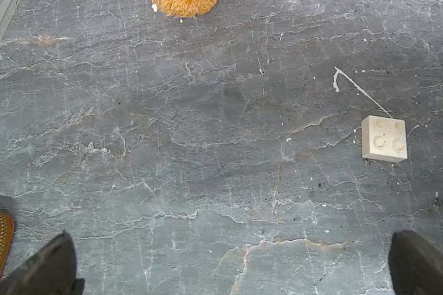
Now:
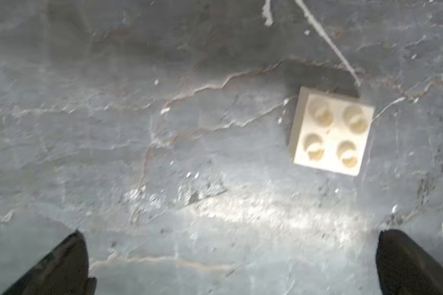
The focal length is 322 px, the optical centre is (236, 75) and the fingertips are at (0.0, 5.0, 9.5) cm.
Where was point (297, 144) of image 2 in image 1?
[369, 145]
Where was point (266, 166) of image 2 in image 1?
[351, 170]
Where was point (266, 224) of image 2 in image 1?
[360, 210]
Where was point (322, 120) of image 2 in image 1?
[381, 127]
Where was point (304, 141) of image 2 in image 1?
[373, 141]
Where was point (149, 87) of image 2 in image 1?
[279, 126]
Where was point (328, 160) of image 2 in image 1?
[389, 150]
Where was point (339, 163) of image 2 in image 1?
[395, 150]
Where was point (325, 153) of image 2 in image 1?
[386, 146]
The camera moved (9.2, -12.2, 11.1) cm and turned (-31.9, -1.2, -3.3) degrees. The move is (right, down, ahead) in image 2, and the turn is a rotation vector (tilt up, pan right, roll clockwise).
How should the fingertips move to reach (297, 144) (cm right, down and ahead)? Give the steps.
In image 1: (369, 145)
Lens distortion: small
Without the rotation = (369, 145) rotated by (31.9, 1.2, 3.3) degrees = (382, -32)
Parallax in y = -32 - 144 = -176 px
Pixels from centre = -32 - 75 = -107 px
Depth = (focal length × move down - pixels from centre × move ahead) / parallax = (322 × (-12.2) - (-107) × 11.1) / (-176) = (-3928.4 - (-1187.7)) / (-176) = -2740.7 / (-176) = 15.6 cm
Right of the camera ≈ 2.9 cm
Down from the camera ≈ 3.1 cm
From the fingertips = (right, down, depth) - fingertips = (2.9, 3.1, 15.6) - (0.0, 5.0, 9.5) = (2.9, -1.9, 6.1) cm
Would closing now pinch that exact spot? no
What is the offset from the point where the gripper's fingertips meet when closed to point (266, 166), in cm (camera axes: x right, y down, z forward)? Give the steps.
In image 1: (351, 170)
Lens distortion: small
Without the rotation = (351, 170) rotated by (31.9, 1.2, 3.3) degrees = (357, -7)
Parallax in y = -7 - 166 = -173 px
Pixels from centre = -7 - 75 = -82 px
Depth = (focal length × move down - pixels from centre × move ahead) / parallax = (322 × (-12.2) - (-82) × 11.1) / (-173) = (-3928.4 - (-910.2)) / (-173) = -3018.2 / (-173) = 17.4 cm
Right of the camera ≈ 1.6 cm
Down from the camera ≈ 4.7 cm
From the fingertips = (right, down, depth) - fingertips = (1.6, 4.7, 17.4) - (0.0, 5.0, 9.5) = (1.6, -0.3, 7.9) cm
Would closing now pinch that exact spot? no
